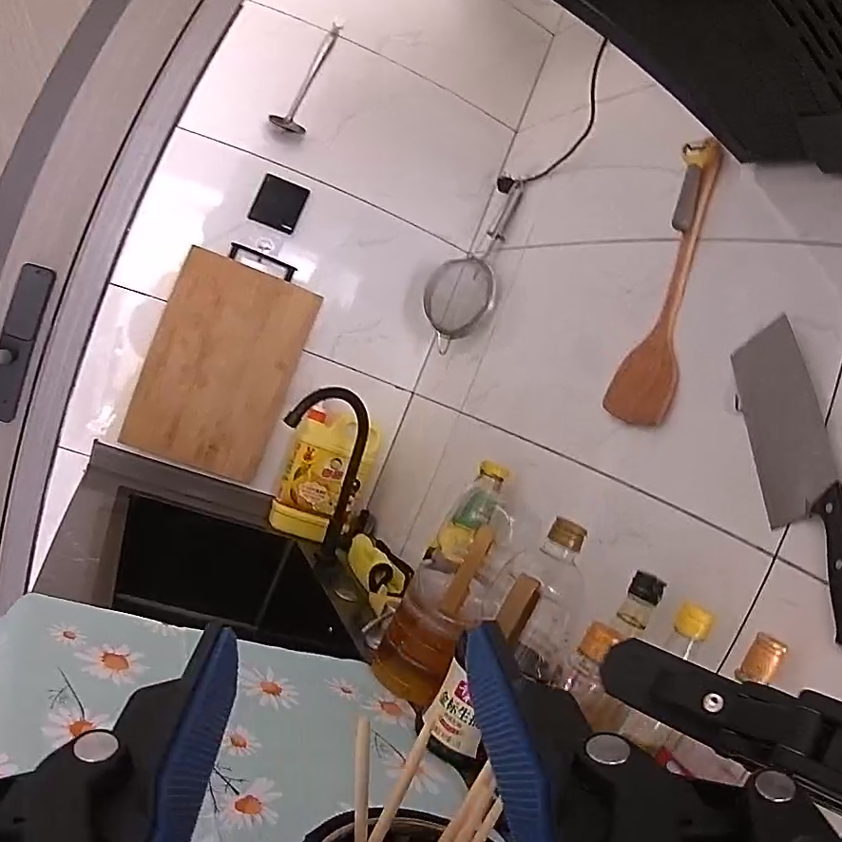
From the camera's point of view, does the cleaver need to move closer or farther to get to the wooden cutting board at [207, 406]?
Farther
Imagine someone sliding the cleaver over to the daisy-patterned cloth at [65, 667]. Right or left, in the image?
Left
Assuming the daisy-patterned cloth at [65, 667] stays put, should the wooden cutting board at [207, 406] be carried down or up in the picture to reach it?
Down
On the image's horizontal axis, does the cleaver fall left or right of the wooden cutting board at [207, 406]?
Right
